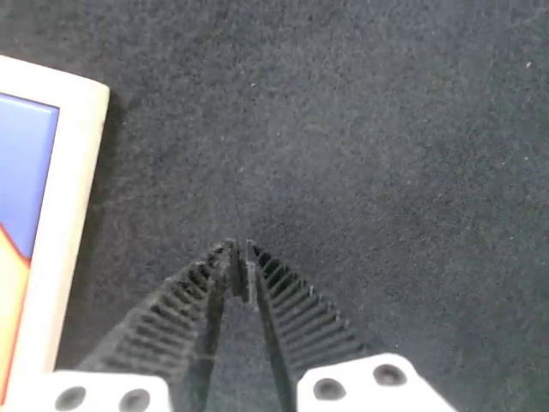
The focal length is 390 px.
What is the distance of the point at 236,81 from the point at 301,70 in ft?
0.07

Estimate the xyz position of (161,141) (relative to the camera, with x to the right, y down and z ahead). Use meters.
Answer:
(-0.036, -0.019, 0.130)

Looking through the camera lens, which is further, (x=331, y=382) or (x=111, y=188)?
(x=111, y=188)

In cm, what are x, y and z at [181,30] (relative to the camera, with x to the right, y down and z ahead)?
(-2.9, -5.5, 12.6)

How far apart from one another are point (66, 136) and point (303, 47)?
3.19 inches

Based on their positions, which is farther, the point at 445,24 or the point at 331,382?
the point at 445,24

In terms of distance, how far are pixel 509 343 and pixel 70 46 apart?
0.596 feet

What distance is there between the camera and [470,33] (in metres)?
0.13

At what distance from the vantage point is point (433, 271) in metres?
0.14

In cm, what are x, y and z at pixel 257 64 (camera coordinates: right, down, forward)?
(-0.4, -4.4, 12.8)

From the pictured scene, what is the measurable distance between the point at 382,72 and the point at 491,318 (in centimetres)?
9.4

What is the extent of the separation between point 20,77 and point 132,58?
0.03m

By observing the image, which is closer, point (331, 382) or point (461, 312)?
point (331, 382)

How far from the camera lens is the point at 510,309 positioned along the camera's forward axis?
0.454ft

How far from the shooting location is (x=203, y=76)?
0.13 meters

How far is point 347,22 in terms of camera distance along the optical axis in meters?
0.13

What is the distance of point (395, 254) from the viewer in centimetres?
13.5

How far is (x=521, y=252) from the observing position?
0.447 ft

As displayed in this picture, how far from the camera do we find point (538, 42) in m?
0.13

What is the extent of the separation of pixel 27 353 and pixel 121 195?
2.41 inches

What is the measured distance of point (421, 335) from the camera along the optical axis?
139mm
